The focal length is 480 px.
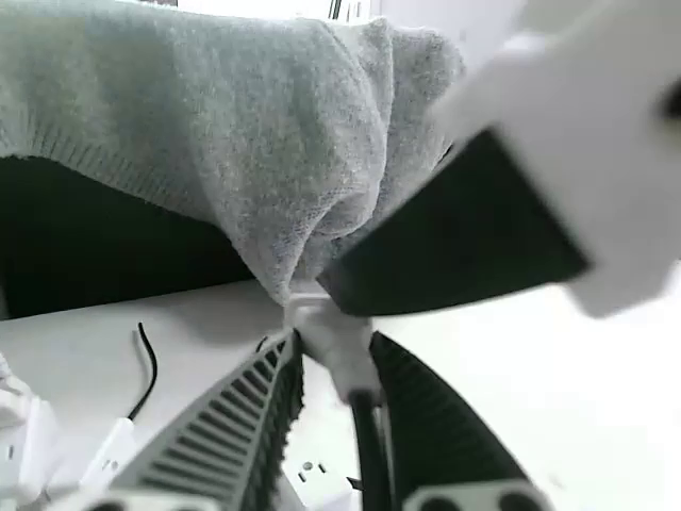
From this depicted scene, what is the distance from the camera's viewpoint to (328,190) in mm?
363

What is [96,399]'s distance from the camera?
1.048ft

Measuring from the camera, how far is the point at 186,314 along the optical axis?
1.375 ft

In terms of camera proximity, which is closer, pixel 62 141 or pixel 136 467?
pixel 136 467

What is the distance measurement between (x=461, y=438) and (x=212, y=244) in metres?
0.397

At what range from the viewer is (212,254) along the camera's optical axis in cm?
46.2

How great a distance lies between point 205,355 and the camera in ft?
1.212

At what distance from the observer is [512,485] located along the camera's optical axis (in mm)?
77

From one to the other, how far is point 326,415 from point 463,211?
0.843 feet

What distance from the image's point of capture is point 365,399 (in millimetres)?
109

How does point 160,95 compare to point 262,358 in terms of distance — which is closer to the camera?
point 262,358

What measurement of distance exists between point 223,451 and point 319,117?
0.302m

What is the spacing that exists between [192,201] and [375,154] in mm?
153

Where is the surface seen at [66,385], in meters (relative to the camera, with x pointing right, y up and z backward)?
(-0.181, -0.092, -0.330)

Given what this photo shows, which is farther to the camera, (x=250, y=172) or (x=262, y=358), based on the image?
(x=250, y=172)

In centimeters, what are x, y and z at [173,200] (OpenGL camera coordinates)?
(-13.2, 4.1, -40.3)

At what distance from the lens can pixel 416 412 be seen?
0.097m
